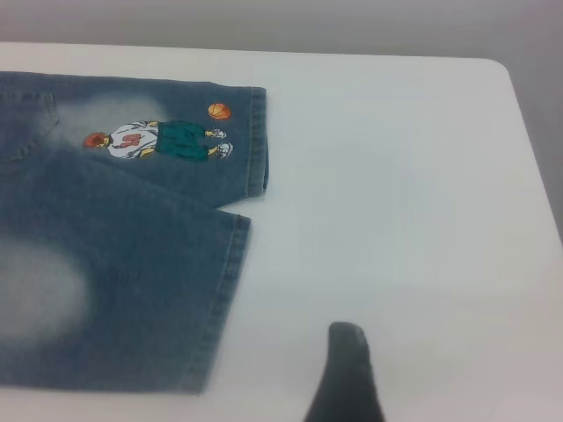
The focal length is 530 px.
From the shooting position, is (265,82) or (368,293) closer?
(368,293)

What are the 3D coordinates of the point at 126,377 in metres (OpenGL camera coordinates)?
(-0.125, -0.133, -0.446)

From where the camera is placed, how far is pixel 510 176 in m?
0.60

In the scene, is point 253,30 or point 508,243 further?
point 253,30

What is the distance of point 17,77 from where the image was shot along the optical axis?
71.3cm

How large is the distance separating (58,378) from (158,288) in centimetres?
10.9

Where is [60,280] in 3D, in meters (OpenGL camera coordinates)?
(-0.202, -0.059, -0.502)

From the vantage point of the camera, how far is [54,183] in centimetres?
58.2

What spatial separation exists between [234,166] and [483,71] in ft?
1.20

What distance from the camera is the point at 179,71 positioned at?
732 millimetres

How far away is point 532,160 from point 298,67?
32.0 centimetres

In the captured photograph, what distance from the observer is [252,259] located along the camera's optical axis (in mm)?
534

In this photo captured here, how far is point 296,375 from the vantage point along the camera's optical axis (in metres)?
0.46

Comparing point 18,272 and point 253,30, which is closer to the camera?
point 18,272

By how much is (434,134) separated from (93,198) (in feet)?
1.30

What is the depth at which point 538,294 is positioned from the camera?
1.666ft

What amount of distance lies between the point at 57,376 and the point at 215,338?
13.2 centimetres

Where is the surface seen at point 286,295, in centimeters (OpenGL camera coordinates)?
(0.8, -7.5, -50.6)

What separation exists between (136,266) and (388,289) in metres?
0.24

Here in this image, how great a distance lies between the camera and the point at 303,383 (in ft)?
1.48

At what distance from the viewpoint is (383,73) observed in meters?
0.72
